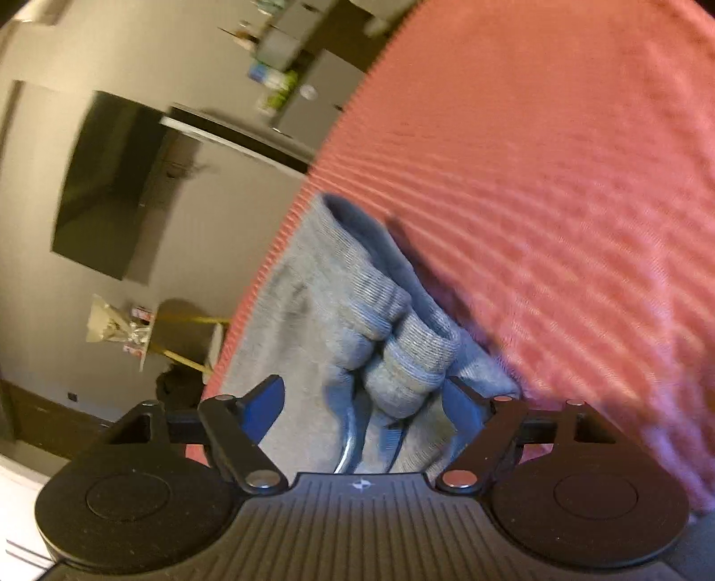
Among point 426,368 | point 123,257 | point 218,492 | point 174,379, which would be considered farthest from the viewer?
point 174,379

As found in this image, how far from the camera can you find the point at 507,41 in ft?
0.714

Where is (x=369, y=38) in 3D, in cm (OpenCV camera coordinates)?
(3.7, -114.4, 108.9)

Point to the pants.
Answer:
(358, 331)

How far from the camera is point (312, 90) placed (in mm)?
1135

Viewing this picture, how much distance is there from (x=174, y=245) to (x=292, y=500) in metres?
2.068

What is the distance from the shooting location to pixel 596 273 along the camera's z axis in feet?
0.421

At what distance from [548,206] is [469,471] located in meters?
0.159

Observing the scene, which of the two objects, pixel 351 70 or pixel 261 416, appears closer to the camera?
pixel 261 416

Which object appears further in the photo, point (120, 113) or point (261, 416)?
point (120, 113)

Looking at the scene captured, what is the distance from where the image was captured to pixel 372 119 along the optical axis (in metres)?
0.402

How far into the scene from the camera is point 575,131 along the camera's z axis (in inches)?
5.97

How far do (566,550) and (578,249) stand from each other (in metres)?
0.146

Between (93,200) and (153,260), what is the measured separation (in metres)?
0.556

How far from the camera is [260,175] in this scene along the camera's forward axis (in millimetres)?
1708

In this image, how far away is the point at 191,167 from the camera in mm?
1556

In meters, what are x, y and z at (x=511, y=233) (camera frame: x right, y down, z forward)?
(0.088, -0.043, 0.178)

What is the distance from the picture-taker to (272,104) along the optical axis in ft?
4.389
